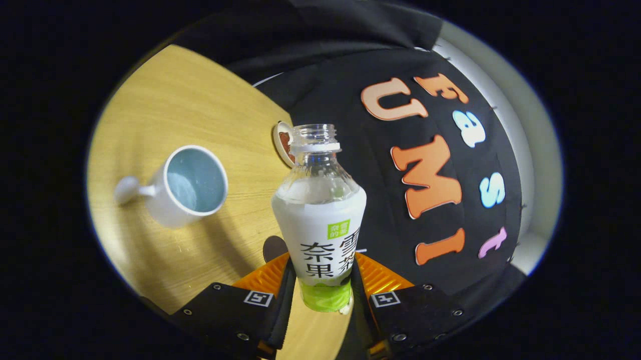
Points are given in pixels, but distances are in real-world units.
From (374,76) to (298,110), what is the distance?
19.88 inches

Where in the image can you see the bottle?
(320, 220)

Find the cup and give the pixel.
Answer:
[188,185]

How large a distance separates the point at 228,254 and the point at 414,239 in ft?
2.34

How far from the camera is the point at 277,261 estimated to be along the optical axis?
0.12 metres

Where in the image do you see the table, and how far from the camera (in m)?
(201,100), 0.257 m

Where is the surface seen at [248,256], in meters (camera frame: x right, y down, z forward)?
(-0.152, 0.161, 0.274)

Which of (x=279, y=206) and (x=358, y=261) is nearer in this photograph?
(x=279, y=206)

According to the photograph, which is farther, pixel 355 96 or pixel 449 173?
pixel 355 96

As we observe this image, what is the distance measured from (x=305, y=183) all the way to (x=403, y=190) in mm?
655

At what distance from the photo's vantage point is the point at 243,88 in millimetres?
455

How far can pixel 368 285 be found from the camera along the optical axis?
86 mm

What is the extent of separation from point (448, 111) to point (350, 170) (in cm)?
68.3

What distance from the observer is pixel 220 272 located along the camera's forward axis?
19.5cm

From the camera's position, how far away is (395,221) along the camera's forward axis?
0.65m

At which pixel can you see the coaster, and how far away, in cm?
(284, 142), 58.1 cm

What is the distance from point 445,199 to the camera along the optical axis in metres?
0.60

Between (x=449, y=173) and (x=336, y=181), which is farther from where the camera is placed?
(x=449, y=173)

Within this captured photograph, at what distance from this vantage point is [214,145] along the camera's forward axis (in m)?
0.29

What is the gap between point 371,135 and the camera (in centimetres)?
69.4

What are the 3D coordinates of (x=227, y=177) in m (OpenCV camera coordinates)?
(-0.209, -0.023, 0.308)
